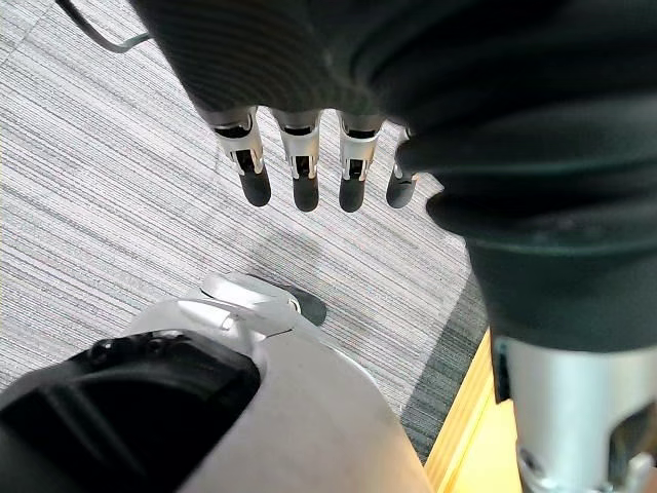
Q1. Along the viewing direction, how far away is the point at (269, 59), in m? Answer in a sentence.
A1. The point at (269, 59) is at a depth of 0.072 m.

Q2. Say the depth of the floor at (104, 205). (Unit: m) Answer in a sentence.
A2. The distance between the lens and the floor at (104, 205) is 0.501 m.

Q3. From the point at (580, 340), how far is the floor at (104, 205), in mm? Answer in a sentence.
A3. The 3D distance between the point at (580, 340) and the floor at (104, 205) comes to 622 mm.

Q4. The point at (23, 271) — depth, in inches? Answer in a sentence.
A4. Relative to the camera, the point at (23, 271) sits at a depth of 18.4 in.

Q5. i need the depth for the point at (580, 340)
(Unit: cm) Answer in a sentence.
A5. Looking through the camera, the point at (580, 340) is about 5.1 cm away.

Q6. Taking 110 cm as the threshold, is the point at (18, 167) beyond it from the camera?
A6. No

